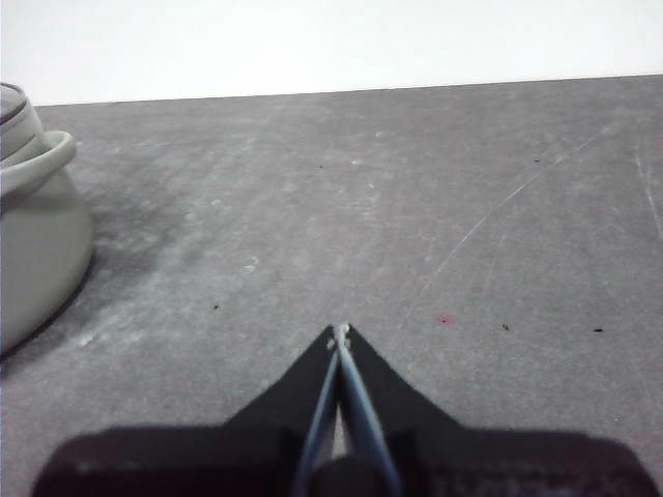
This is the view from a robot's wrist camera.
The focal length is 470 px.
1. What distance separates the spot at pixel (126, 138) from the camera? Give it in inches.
The depth is 25.8in.
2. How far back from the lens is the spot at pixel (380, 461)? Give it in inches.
Approximately 3.0in.
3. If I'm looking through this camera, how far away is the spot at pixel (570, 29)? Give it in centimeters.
Around 65.3cm.
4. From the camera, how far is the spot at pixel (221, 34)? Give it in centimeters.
73.5cm.
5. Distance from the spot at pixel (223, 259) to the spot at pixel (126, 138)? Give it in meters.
It comes to 0.378m.
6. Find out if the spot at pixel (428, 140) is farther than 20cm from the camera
yes
